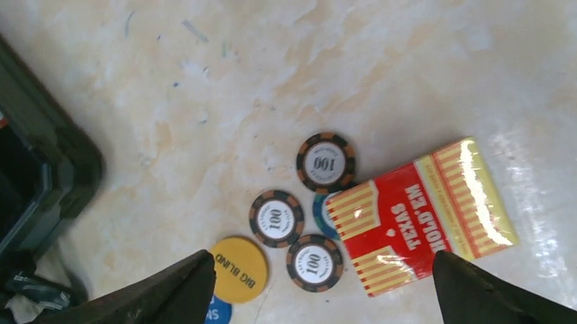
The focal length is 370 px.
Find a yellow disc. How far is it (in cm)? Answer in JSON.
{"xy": [240, 263], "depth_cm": 26.2}
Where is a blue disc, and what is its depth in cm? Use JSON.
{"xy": [218, 317], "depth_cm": 27.2}
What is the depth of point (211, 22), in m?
0.25
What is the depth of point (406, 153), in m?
0.23
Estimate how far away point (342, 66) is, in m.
0.23
